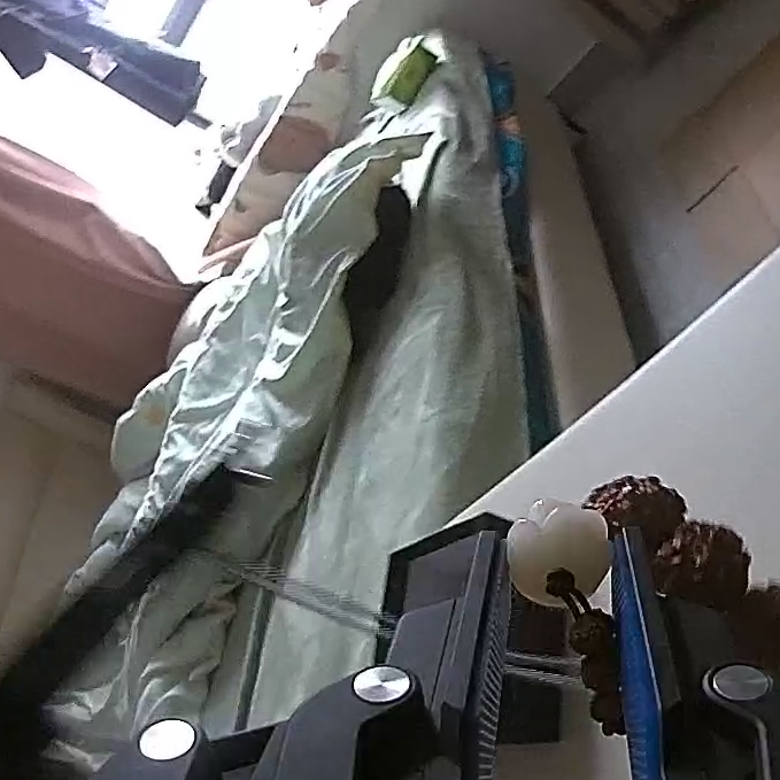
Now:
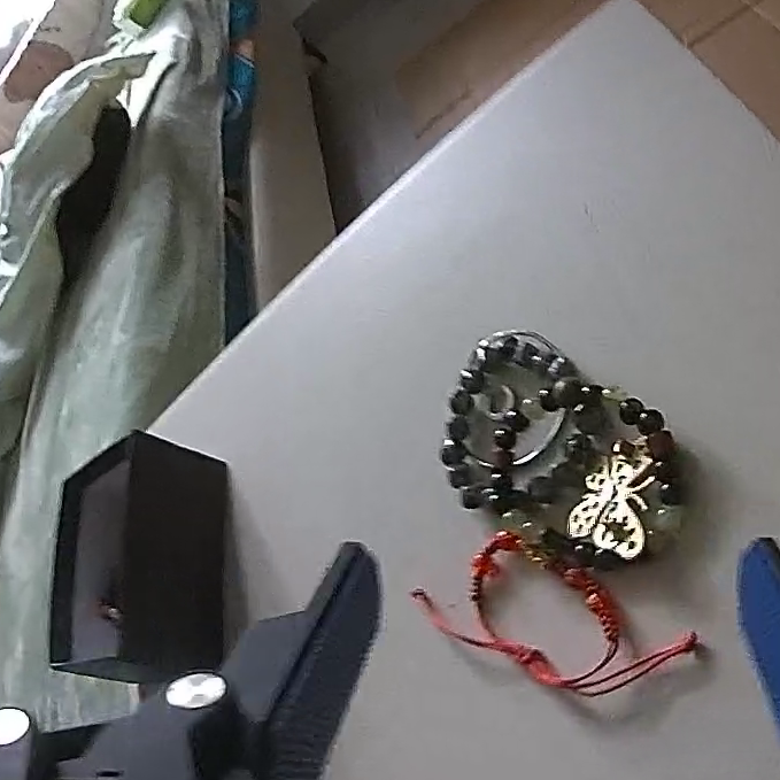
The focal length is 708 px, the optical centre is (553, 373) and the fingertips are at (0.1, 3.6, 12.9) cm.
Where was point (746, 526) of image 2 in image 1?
out of view
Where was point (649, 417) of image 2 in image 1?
out of view
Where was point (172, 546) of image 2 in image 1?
[522, 622]
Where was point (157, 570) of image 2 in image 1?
[506, 645]
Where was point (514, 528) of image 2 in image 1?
out of view
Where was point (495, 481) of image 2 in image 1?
out of view
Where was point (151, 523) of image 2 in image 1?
[501, 601]
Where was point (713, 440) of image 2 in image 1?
out of view
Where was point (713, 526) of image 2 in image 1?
out of view
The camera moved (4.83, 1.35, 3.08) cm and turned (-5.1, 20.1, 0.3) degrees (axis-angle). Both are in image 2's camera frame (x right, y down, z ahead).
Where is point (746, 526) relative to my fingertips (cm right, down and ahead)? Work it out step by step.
Same point in image 1: out of view, so can't triangulate
Depth by eye ≈ 18.9 cm
Right of the camera ≈ 5.4 cm
Down from the camera ≈ 4.3 cm
Offset = (right, down, depth) - fingertips = (5.4, 4.3, 18.9) - (0.1, 3.6, 12.9) = (5.3, 0.7, 6.0) cm
Between the fingers? no
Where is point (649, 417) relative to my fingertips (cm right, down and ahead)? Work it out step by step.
Same point in image 1: out of view, so can't triangulate
Depth by eye ≈ 21.1 cm
Right of the camera = (x - centre x) · depth / focal length = (649 - 553) · 21.1 / 708 = 2.9 cm
Down from the camera = (y - centre y) · depth / focal length = (417 - 373) · 21.1 / 708 = 1.3 cm
Offset = (right, down, depth) - fingertips = (2.9, 1.3, 21.1) - (0.1, 3.6, 12.9) = (2.8, -2.3, 8.2) cm
Between the fingers? no
